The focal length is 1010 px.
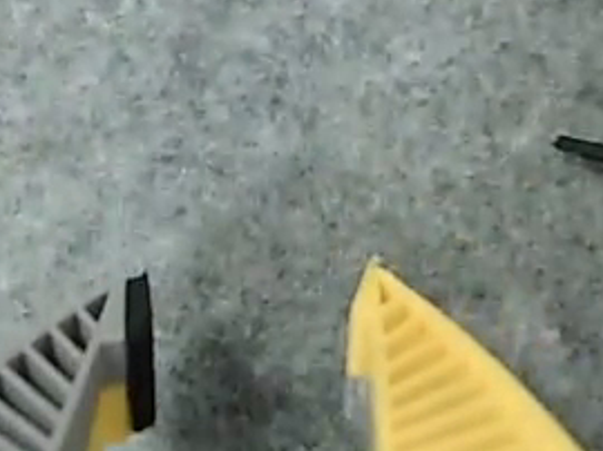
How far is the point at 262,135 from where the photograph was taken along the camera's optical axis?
0.135 meters

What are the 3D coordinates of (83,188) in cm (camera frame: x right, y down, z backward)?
(-2.9, -0.5, -13.5)

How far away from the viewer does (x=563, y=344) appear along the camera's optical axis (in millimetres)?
134

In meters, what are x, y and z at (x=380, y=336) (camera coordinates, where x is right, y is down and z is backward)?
(0.009, 0.013, -0.120)

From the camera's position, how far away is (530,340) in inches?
5.28

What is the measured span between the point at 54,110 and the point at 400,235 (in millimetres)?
49

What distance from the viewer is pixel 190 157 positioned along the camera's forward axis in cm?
13.5

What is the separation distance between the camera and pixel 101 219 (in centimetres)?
13.5

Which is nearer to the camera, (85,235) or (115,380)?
(115,380)

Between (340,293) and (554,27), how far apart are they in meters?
0.044

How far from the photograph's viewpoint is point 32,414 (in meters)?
0.101

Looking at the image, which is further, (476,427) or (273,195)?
(273,195)

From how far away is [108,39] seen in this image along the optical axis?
0.136m

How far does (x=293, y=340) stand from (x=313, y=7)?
4.4 centimetres

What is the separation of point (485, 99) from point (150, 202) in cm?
4.6

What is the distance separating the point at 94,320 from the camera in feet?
0.387

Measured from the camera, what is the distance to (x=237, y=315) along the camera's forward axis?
0.135 metres

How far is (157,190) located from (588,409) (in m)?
0.061

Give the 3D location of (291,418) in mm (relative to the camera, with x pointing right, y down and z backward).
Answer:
(-1, 25, -134)

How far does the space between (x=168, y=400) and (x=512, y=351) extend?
1.75 inches

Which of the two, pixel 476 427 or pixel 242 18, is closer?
pixel 476 427
